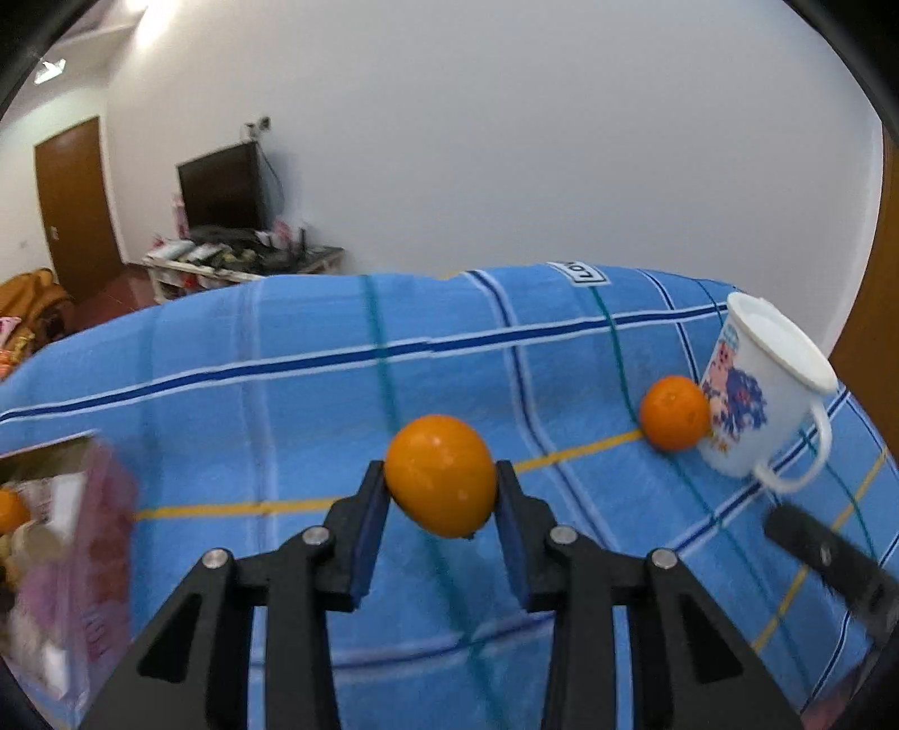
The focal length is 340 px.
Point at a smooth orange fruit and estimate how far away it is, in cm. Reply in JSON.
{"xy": [438, 465], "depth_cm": 9.9}
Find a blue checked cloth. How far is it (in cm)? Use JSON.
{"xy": [251, 391], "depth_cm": 17.6}
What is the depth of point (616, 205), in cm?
83.6
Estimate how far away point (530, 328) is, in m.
0.208
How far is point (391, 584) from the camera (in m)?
0.134
